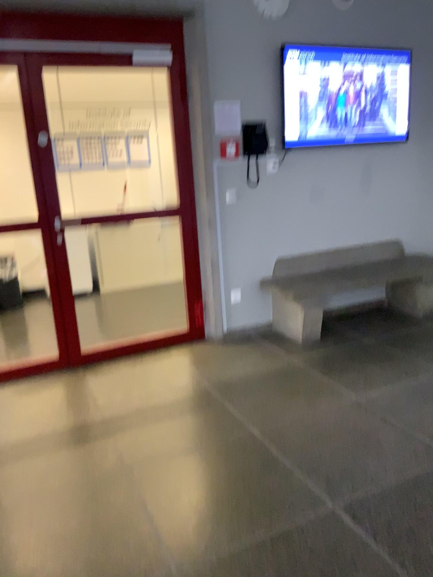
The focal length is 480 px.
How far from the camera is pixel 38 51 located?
3055 millimetres

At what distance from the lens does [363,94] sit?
3939mm

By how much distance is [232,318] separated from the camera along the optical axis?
3963mm

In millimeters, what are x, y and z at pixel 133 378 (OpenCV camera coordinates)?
(-553, 647, 3225)

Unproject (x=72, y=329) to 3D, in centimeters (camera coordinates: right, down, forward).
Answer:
(-105, 34, 351)

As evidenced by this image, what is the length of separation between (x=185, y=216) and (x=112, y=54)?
1.22 meters

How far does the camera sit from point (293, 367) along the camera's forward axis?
3254mm

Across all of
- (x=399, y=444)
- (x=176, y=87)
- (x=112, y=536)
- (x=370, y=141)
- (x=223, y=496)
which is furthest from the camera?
(x=370, y=141)

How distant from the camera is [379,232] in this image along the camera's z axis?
437 centimetres

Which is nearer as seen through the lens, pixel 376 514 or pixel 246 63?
pixel 376 514

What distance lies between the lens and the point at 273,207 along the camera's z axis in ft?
12.8

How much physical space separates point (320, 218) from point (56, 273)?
86.1 inches

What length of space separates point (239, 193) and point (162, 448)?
6.83 ft

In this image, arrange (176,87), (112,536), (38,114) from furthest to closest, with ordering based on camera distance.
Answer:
(176,87), (38,114), (112,536)

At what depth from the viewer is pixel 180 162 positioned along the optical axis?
362cm

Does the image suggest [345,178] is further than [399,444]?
Yes

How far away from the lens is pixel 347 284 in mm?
3730

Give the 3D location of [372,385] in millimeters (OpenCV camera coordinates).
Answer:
(954, 630, 2934)

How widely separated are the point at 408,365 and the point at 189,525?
1.93 m

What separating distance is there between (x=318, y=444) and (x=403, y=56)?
3.34 m

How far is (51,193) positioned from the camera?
331 centimetres

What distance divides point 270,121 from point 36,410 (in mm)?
2643

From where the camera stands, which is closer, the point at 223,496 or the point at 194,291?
the point at 223,496
